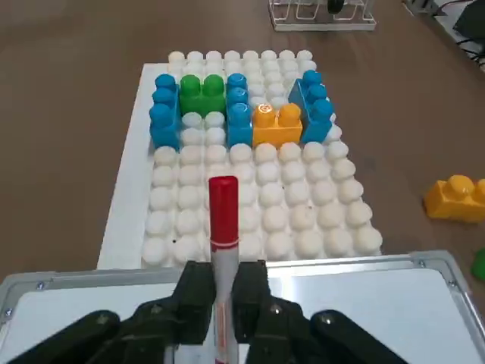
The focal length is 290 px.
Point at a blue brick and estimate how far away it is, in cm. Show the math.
Pixel: (308, 92)
Endpoints: (303, 76), (321, 141)
Span in the image = sqrt((321 - 303)^2 + (141 - 76)^2) = 67 px
True span: about 9.4 cm
Distance from the camera = focal length * true span / span in the image = 290 * 9.4 / 67 = 40.7 cm
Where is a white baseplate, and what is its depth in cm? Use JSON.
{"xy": [304, 210], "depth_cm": 31.9}
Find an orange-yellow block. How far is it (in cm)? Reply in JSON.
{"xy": [455, 199], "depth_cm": 33.5}
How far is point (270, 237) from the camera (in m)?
0.302
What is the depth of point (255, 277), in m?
0.126
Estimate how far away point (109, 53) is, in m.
0.542
